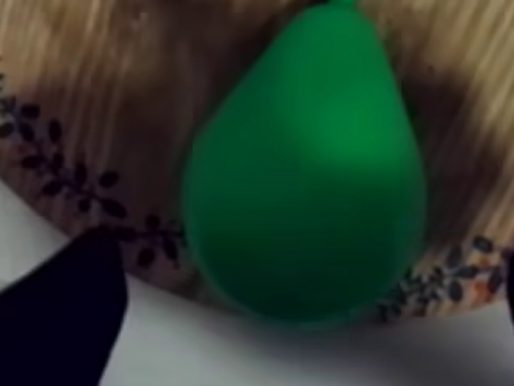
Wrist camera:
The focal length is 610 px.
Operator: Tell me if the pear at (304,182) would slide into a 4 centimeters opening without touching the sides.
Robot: nope
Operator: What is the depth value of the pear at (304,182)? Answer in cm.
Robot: approximately 13.5 centimeters
